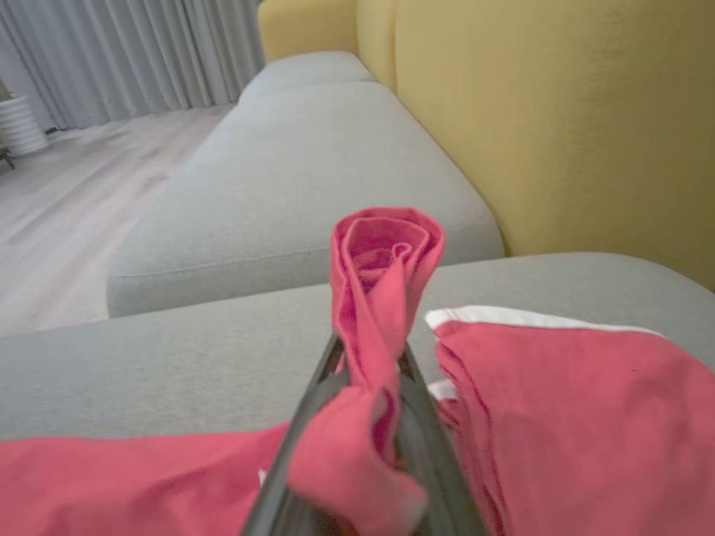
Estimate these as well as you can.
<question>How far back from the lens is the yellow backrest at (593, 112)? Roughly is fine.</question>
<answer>It's 37 centimeters away.</answer>
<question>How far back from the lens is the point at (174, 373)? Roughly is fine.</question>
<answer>It's 26 centimeters away.</answer>
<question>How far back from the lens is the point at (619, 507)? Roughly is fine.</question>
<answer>It's 12 centimeters away.</answer>
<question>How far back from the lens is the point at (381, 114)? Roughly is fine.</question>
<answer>It's 88 centimeters away.</answer>
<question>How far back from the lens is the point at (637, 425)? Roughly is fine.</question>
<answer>It's 15 centimeters away.</answer>
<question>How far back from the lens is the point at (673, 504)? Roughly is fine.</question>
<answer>It's 13 centimeters away.</answer>
